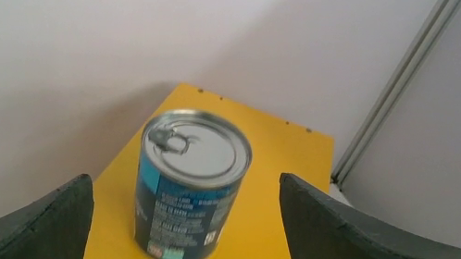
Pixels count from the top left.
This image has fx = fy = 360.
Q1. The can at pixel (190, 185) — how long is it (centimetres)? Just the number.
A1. 13.0

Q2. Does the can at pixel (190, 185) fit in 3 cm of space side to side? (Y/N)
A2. N

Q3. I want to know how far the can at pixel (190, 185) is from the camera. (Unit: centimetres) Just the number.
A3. 25.0

